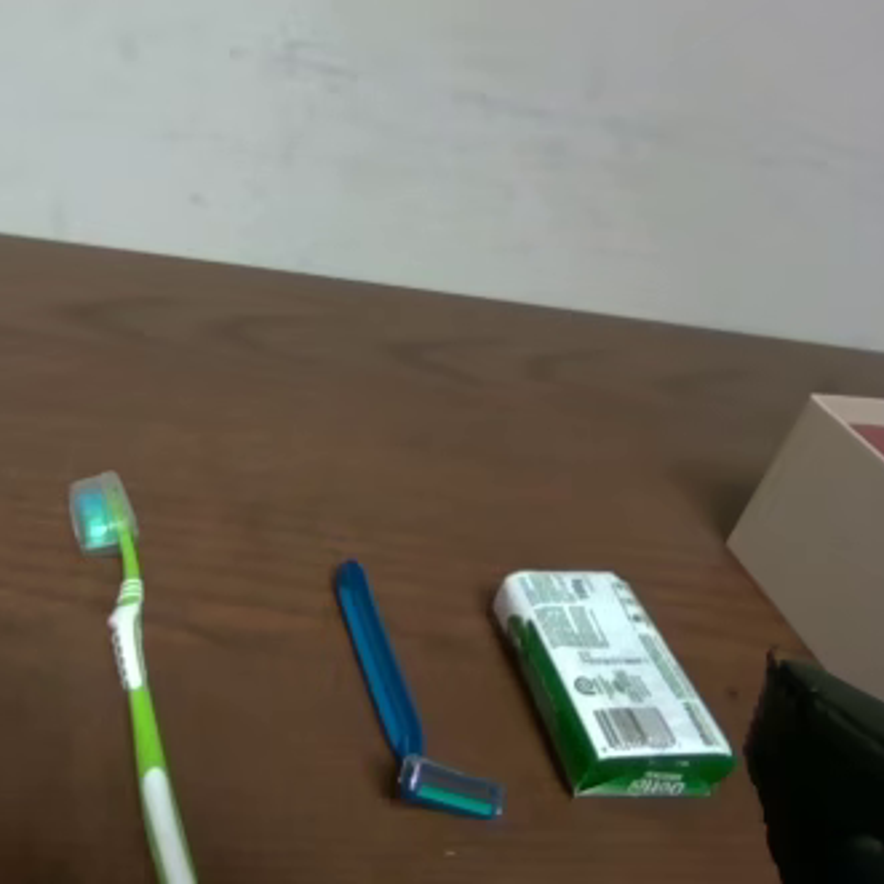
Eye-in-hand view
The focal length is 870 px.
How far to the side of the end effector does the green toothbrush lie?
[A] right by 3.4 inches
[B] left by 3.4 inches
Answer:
B
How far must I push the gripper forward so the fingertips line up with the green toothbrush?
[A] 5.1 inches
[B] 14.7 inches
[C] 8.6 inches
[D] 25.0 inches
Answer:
C
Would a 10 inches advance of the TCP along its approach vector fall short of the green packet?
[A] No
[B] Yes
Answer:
A
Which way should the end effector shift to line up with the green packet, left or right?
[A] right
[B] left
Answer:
A
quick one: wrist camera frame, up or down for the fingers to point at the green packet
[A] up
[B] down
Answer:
B
